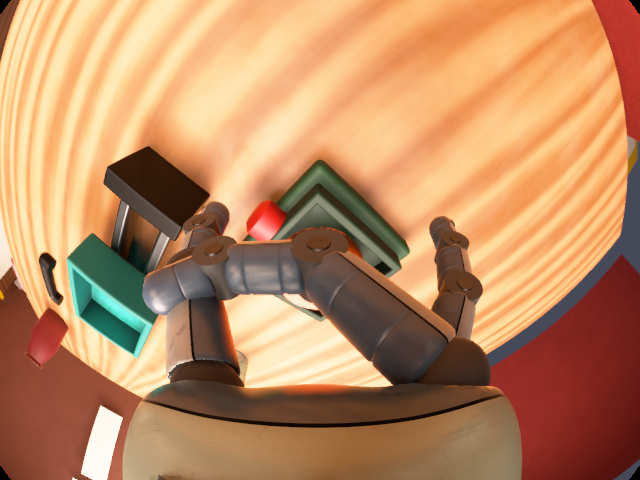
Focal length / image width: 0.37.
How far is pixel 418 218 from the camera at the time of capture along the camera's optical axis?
18.2 centimetres

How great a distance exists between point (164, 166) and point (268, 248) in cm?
13.8

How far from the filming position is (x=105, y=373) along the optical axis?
57.0cm

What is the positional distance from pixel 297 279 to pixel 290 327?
22.2 cm

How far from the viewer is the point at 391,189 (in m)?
0.168

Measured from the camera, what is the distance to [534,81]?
0.104 metres

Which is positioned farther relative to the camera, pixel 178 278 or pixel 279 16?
pixel 279 16

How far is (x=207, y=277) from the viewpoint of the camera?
66mm

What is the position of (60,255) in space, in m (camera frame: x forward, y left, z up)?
(0.208, 0.411, -0.025)

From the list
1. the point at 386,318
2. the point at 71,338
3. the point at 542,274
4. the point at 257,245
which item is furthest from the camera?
the point at 71,338

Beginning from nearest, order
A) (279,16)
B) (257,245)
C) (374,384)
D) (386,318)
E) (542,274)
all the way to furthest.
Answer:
(386,318) < (257,245) < (279,16) < (542,274) < (374,384)

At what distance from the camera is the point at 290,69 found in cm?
12.0

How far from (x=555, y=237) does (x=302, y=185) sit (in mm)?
317

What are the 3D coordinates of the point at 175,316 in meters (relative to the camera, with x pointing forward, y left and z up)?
(0.059, 0.043, -0.023)

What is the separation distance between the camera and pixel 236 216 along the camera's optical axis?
18.1cm

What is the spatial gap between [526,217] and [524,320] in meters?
0.261

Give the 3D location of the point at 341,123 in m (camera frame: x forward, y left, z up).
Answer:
(0.141, -0.014, 0.076)

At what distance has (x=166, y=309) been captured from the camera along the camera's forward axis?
0.199ft

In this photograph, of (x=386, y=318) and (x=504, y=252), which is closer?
(x=386, y=318)

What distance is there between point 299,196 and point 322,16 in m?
0.122

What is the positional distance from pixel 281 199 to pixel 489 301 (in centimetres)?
29.3

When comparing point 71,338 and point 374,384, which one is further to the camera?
point 71,338

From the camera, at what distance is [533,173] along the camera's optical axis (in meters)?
0.152
